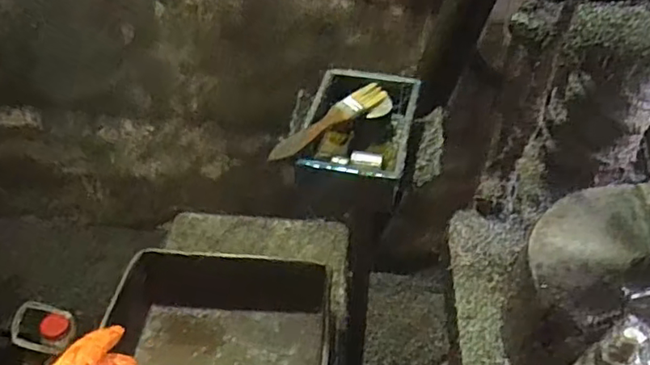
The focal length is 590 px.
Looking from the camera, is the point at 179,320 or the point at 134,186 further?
the point at 134,186

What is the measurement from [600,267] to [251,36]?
1.07m

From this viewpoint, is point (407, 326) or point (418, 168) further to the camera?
point (407, 326)

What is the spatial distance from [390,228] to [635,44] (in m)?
1.08

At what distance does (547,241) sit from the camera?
0.42 m

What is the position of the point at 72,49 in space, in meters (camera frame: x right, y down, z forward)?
(-0.588, -0.310, 1.385)

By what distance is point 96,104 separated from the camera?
4.975 feet

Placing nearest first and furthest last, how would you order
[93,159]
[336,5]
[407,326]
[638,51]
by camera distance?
[638,51] → [407,326] → [336,5] → [93,159]

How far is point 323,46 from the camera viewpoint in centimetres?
137.7

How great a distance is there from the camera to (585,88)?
519mm

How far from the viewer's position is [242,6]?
128.2 centimetres

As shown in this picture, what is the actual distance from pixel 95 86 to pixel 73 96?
0.07 m

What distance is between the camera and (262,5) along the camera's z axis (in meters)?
1.28

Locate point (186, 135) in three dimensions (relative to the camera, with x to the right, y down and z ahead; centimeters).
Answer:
(-36.2, -12.3, 155.2)

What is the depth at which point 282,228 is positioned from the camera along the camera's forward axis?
1.04 metres

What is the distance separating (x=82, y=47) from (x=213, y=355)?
34.35 inches

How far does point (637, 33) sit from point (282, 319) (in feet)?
2.08

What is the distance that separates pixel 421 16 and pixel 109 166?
951 mm

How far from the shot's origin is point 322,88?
59.2 centimetres

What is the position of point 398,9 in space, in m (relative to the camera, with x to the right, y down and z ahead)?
(0.152, -0.359, 1.233)

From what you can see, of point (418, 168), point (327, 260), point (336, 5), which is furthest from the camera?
point (336, 5)

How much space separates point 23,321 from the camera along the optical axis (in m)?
1.11
